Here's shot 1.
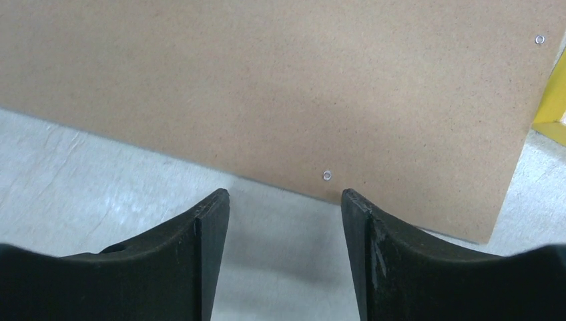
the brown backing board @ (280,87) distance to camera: 6 inches
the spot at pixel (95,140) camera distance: 6 inches
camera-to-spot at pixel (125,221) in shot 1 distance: 6 inches
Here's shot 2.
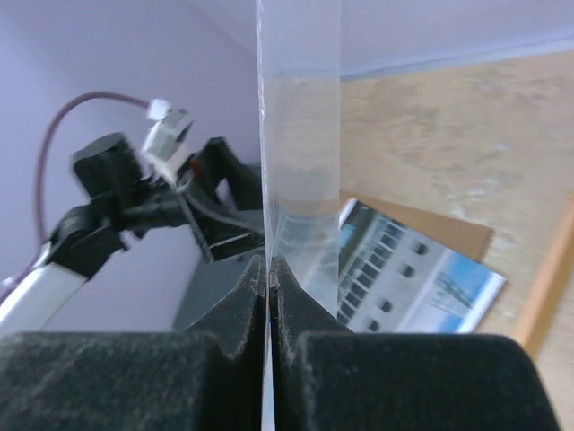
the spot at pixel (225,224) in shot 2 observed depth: 17 inches
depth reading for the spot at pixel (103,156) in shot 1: 6 inches
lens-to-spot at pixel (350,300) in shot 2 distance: 25 inches
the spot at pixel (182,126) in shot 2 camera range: 16 inches
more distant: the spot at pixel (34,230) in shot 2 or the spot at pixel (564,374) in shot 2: the spot at pixel (34,230) in shot 2
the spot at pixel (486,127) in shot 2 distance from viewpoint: 22 inches
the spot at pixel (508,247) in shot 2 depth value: 19 inches
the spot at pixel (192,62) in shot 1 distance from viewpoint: 6 inches
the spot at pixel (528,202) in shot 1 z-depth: 7 inches
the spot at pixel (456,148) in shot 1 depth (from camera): 6 inches
